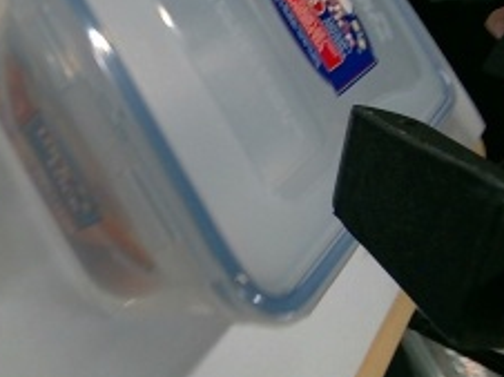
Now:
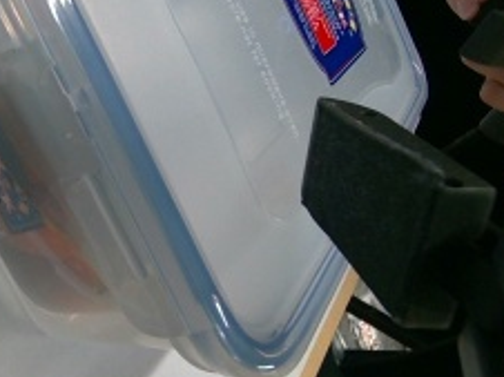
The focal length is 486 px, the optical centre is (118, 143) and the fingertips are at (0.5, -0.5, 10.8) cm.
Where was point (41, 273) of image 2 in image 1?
[102, 260]
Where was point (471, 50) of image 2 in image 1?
[493, 64]
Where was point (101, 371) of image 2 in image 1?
[160, 350]
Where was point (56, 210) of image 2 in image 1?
[110, 203]
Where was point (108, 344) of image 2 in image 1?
[164, 328]
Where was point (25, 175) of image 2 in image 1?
[87, 178]
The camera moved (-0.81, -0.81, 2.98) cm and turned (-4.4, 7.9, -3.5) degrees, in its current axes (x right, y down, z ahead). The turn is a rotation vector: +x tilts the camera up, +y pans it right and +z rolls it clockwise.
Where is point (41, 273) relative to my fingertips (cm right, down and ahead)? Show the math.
Same point in image 1: (102, 260)
Lens distortion: small
Without the rotation = (102, 260) rotated by (4.4, -7.9, 3.5) degrees = (29, 219)
Shift in y = 219 - 273 = -54 px
Pixels from centre = 219 - 143 = 76 px
Depth = (focal length * move down - pixels from centre * move ahead) / shift = (486 * (-0.81) - 76 * 2.98) / (-54) = (-393.66 - 226.48) / (-54) = -620.14 / (-54) = 11.5 cm
Right of the camera = (x - centre x) * depth / focal length = (41 - 118) * 11.5 / 486 = -1.8 cm
Down from the camera = (y - centre y) * depth / focal length = (273 - 143) * 11.5 / 486 = 3.1 cm
Offset = (right, down, depth) - fingertips = (-1.8, 3.1, 11.5) - (0.5, -0.5, 10.8) = (-2.3, 3.6, 0.7) cm
Between the fingers? no
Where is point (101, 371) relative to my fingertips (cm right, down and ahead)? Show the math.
Same point in image 1: (160, 350)
Lens distortion: small
Without the rotation = (160, 350) rotated by (4.4, -7.9, 3.5) degrees = (81, 307)
Shift in y = 307 - 371 = -64 px
Pixels from centre = 307 - 143 = 164 px
Depth = (focal length * move down - pixels from centre * move ahead) / shift = (486 * (-0.81) - 164 * 2.98) / (-64) = (-393.66 - 488.72) / (-64) = -882.38 / (-64) = 13.8 cm
Right of the camera = (x - centre x) * depth / focal length = (101 - 118) * 13.8 / 486 = -0.5 cm
Down from the camera = (y - centre y) * depth / focal length = (371 - 143) * 13.8 / 486 = 6.5 cm
Offset = (right, down, depth) - fingertips = (-0.5, 6.5, 13.8) - (0.5, -0.5, 10.8) = (-1.0, 7.0, 3.0) cm
Between the fingers? no
